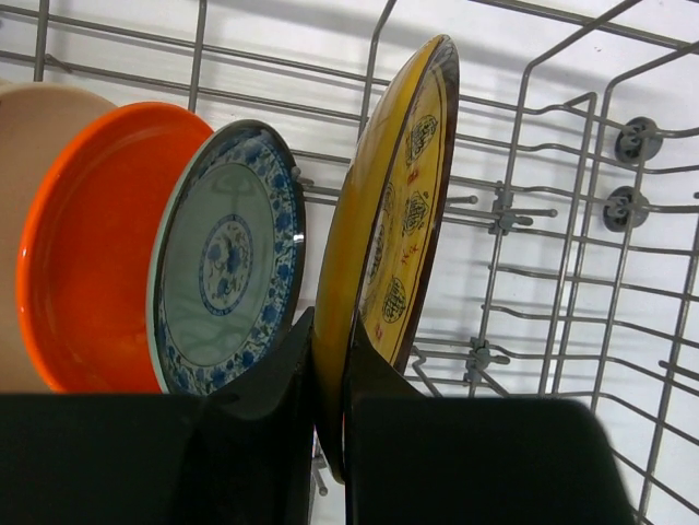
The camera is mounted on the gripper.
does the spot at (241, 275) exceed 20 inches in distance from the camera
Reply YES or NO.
NO.
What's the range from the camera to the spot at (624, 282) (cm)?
37.3 centimeters.
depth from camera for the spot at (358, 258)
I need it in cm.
9.8 centimeters.
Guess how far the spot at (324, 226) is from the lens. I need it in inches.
12.3 inches.
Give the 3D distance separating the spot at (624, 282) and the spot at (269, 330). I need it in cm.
31.0 centimeters.
